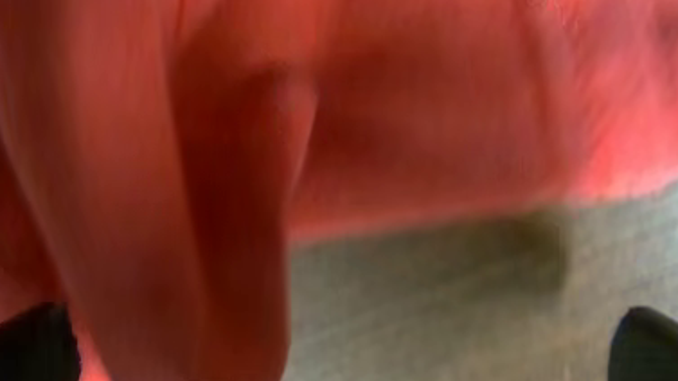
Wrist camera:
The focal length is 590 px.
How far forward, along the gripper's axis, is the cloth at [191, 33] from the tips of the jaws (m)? Approx. 0.021 metres.
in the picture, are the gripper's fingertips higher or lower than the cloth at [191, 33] In the picture, the gripper's fingertips appear lower than the cloth at [191, 33].
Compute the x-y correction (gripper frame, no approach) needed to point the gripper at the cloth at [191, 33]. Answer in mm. Move the gripper 25 millimetres left and 44 millimetres up.
